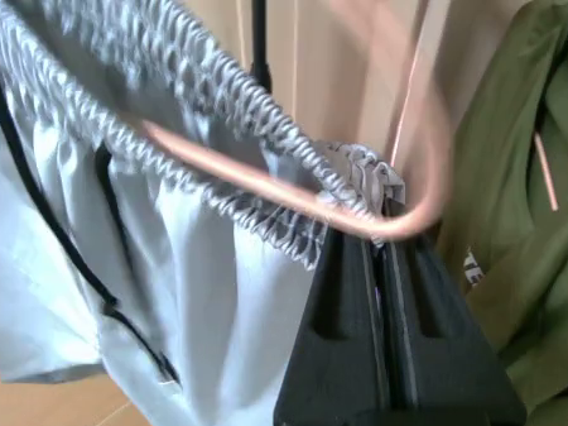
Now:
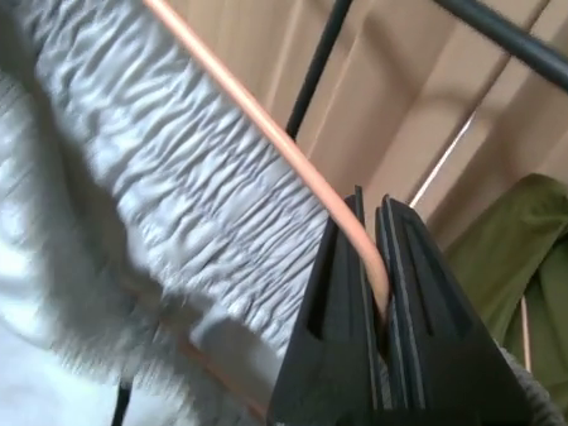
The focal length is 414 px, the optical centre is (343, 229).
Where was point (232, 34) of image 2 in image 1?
out of view
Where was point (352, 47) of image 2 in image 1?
out of view
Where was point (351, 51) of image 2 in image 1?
out of view
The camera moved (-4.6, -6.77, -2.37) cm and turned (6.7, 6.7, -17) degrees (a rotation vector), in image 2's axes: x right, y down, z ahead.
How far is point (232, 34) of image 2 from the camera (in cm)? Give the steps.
In image 1: out of view, so can't triangulate
Depth by eye ≈ 78.3 cm
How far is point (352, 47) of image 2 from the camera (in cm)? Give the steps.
In image 1: out of view, so can't triangulate
Depth by eye ≈ 68.3 cm
